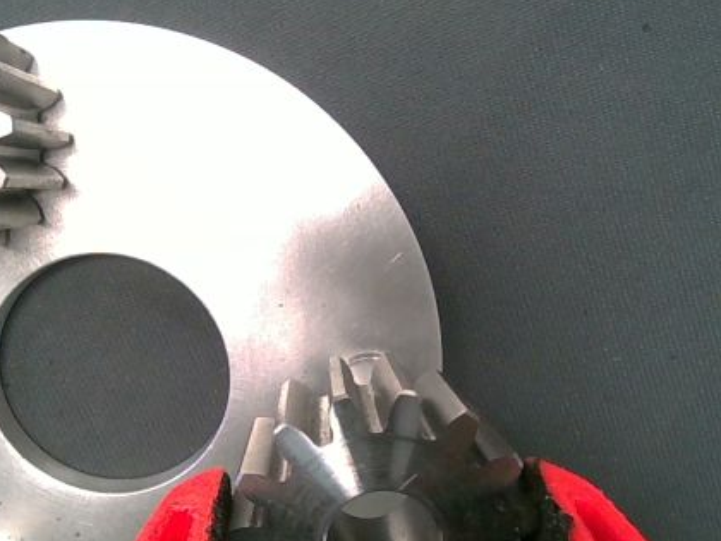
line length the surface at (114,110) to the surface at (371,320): 63 mm
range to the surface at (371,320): 133 mm
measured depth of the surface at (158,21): 129 mm
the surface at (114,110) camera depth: 123 mm
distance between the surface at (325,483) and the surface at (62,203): 78 mm
